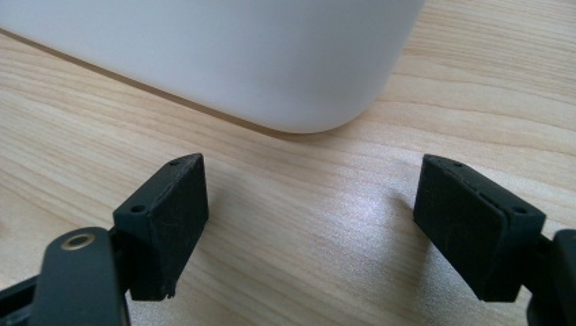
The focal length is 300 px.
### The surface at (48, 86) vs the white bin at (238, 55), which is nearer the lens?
white bin at (238, 55)

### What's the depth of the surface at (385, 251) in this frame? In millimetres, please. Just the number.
98

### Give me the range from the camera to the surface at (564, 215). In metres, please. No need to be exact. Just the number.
0.11

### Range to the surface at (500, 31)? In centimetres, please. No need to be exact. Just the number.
15

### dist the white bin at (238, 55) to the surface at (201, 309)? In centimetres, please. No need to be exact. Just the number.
8

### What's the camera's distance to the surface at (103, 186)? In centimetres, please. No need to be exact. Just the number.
11

